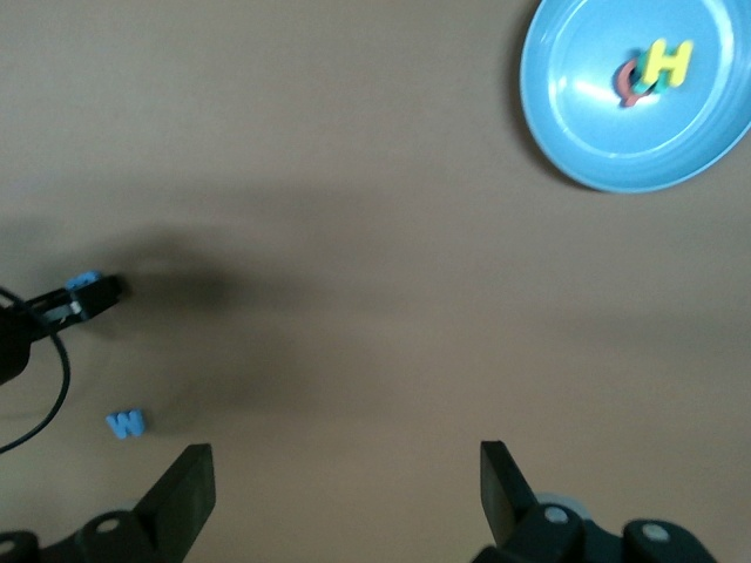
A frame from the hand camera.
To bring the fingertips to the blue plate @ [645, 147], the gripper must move 24 centimetres to the right, 15 centimetres up and 24 centimetres forward.
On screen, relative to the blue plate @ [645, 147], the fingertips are lower.
